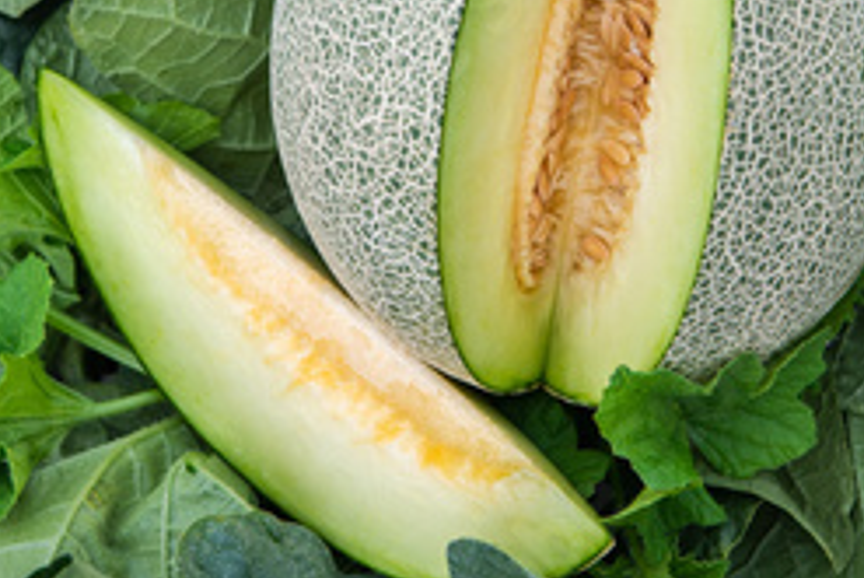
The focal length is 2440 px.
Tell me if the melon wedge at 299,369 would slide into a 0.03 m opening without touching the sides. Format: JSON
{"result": false}
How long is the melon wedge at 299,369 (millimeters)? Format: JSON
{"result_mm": 161}
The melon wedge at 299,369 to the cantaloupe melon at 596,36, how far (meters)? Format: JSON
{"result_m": 0.110}
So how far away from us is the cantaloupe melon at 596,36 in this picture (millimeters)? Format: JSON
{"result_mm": 519}
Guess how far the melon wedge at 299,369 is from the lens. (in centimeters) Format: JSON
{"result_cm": 56.1}
